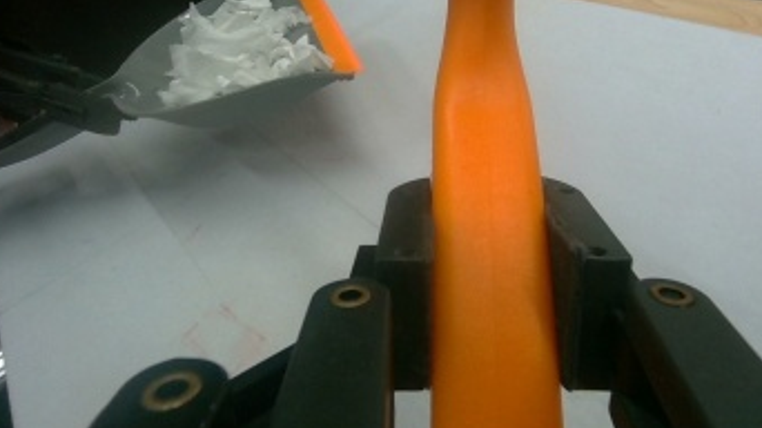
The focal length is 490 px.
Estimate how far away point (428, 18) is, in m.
0.481
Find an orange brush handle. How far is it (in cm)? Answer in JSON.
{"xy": [495, 382], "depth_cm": 7.7}
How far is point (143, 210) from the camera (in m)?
0.343
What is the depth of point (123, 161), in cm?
39.3
